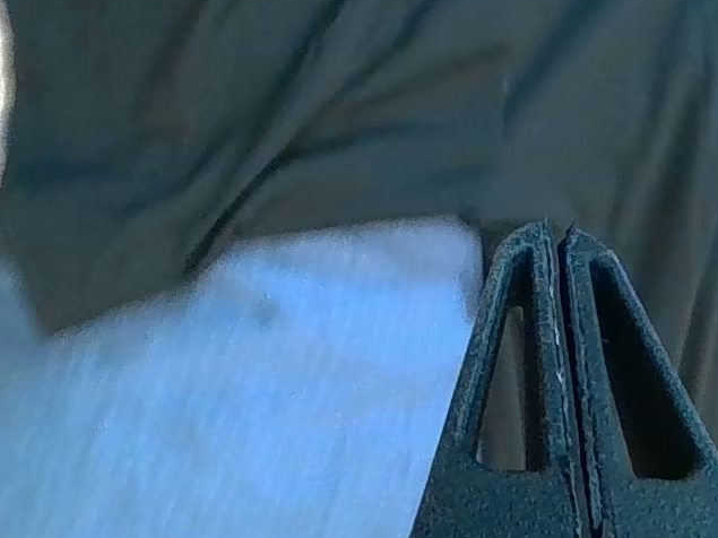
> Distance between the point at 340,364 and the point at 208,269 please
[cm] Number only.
6.4
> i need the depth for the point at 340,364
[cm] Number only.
30.9
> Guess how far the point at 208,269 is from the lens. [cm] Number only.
29.4
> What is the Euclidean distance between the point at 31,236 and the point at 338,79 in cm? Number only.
12.4
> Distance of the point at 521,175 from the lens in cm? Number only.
31.7
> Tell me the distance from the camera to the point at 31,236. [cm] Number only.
28.7
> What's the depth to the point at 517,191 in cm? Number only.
31.8
